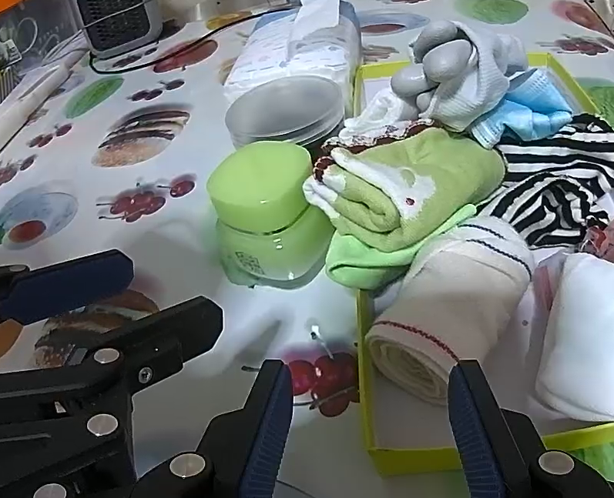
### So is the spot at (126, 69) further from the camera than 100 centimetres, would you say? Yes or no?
No

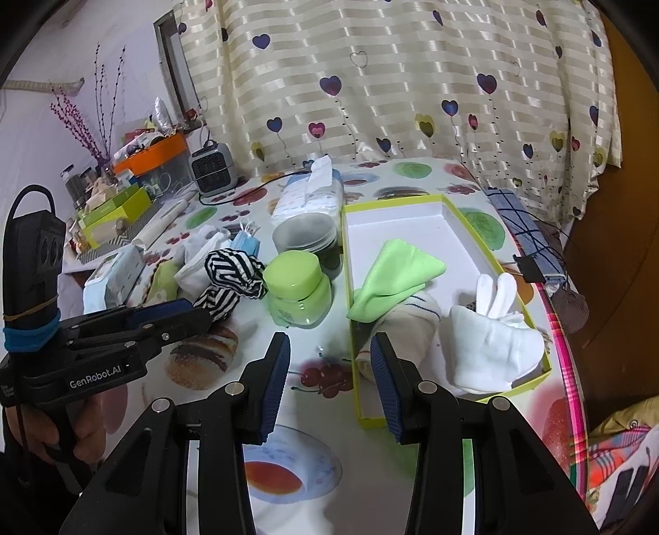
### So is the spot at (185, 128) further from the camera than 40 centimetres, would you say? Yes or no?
Yes

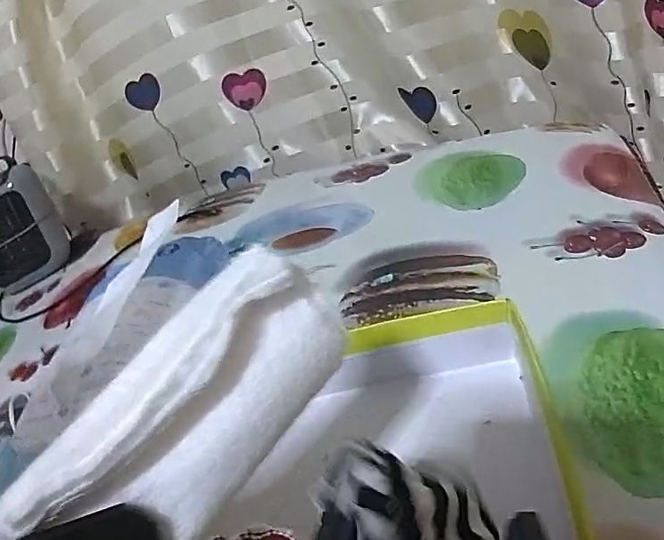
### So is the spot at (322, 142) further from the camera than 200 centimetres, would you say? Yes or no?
No

